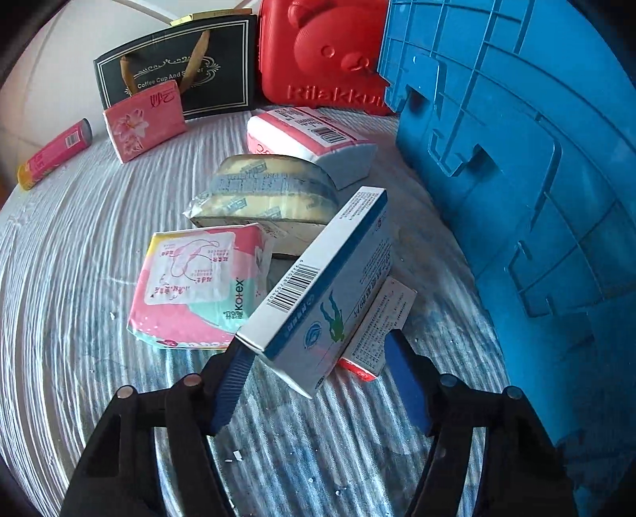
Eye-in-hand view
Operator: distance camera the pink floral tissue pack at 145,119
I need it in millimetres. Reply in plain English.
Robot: The distance from the camera to the pink floral tissue pack at 145,119 is 230 millimetres.
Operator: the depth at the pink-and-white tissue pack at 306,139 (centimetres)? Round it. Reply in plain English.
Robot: From the lens, the pink-and-white tissue pack at 306,139 is about 20 centimetres away.
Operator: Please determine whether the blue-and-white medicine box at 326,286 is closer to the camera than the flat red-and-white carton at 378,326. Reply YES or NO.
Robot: YES
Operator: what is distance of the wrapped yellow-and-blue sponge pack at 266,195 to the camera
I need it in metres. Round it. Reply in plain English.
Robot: The camera sees the wrapped yellow-and-blue sponge pack at 266,195 at a depth of 0.15 metres.
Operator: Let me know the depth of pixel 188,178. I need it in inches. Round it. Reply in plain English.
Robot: From where the picture was taken, pixel 188,178 is about 9 inches away.
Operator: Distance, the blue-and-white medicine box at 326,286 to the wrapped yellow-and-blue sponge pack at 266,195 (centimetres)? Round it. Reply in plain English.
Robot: The Euclidean distance from the blue-and-white medicine box at 326,286 to the wrapped yellow-and-blue sponge pack at 266,195 measures 8 centimetres.
